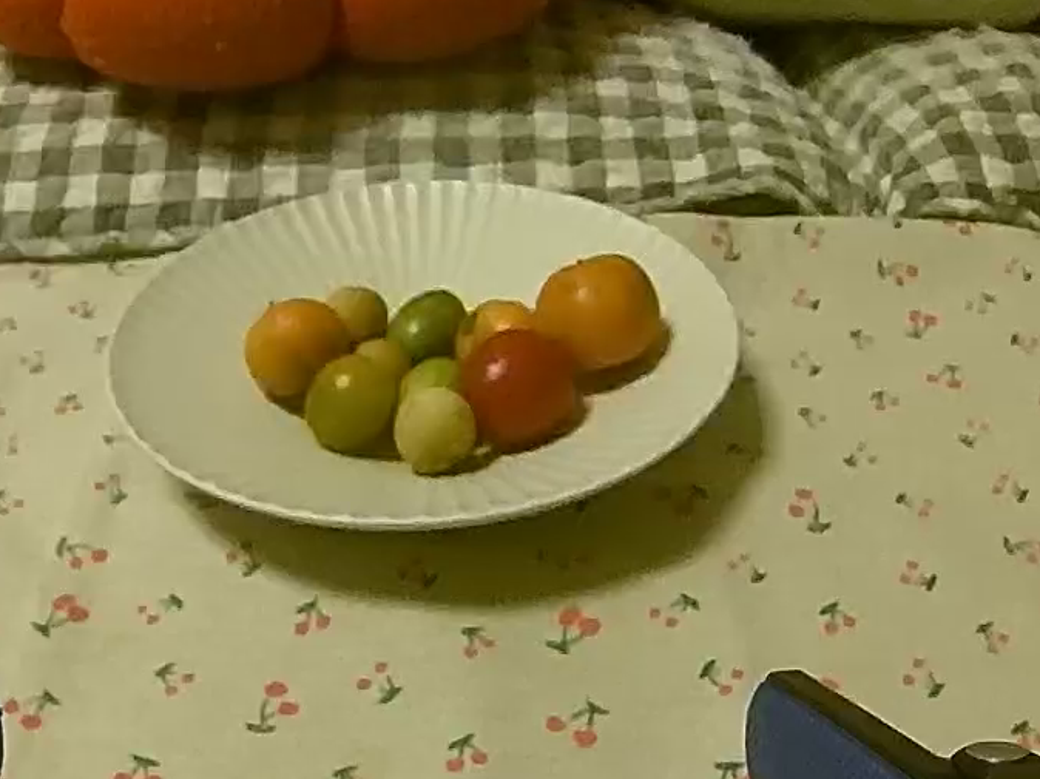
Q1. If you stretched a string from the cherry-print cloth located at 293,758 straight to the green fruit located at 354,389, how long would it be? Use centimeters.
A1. 12.5 centimeters.

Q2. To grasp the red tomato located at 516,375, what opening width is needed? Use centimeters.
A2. 3.5 centimeters.

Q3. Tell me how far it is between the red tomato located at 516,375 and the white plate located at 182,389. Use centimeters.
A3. 11.1 centimeters.

